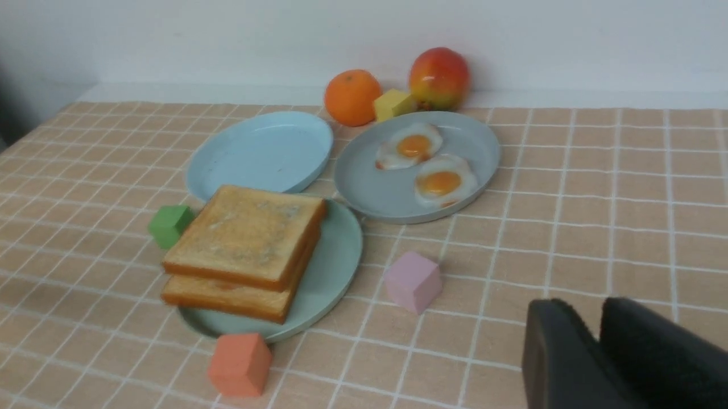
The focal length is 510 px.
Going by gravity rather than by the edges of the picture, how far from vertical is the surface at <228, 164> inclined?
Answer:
About 88°
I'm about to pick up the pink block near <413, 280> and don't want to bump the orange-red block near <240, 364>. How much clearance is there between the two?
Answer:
About 4.3 inches
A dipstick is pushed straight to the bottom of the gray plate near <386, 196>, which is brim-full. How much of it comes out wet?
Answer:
About 0.7 inches
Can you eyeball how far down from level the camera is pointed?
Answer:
About 41°
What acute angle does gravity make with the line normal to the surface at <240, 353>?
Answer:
About 2°
